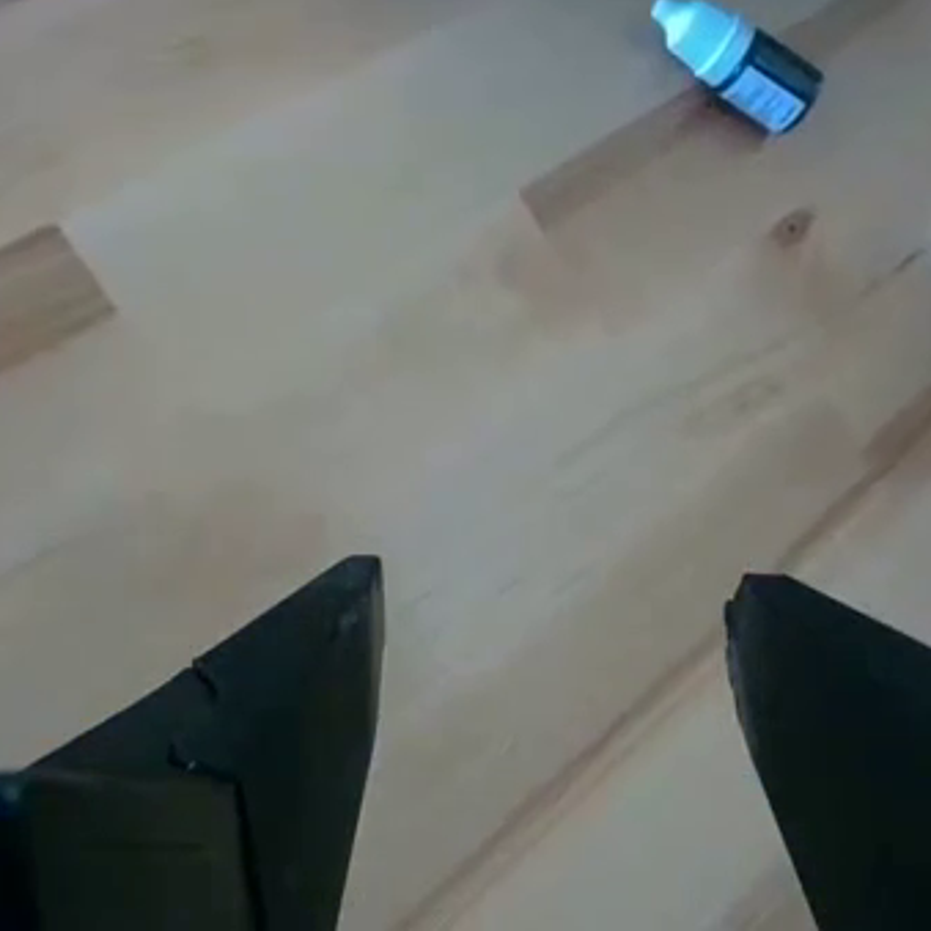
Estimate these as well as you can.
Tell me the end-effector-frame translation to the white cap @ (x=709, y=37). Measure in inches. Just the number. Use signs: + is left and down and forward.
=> -1.9, -3.0, 6.0
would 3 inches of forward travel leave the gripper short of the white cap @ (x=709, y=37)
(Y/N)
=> Y
